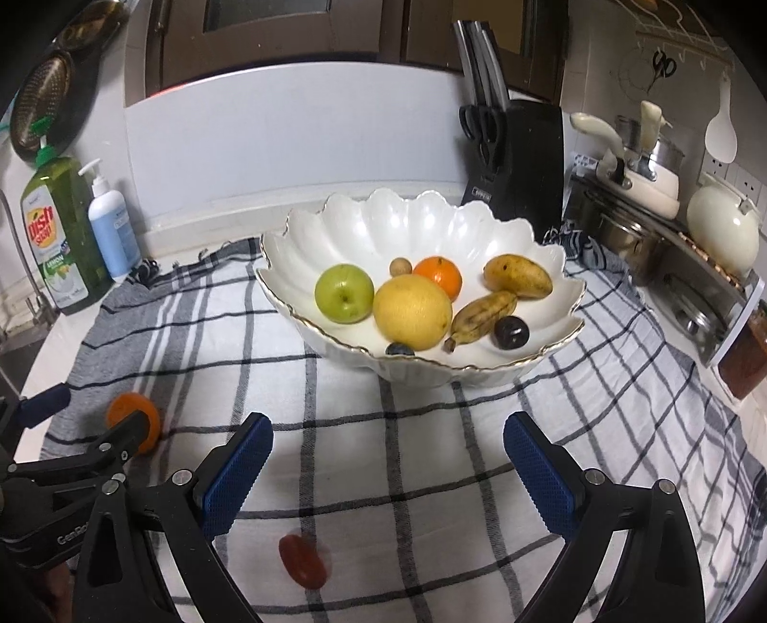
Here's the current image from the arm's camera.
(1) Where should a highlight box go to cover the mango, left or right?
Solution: right
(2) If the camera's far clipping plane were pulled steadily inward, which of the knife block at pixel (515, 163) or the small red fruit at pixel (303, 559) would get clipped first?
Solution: the knife block
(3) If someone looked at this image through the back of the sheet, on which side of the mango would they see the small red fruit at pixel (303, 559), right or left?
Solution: right
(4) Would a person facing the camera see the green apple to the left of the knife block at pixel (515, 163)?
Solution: no
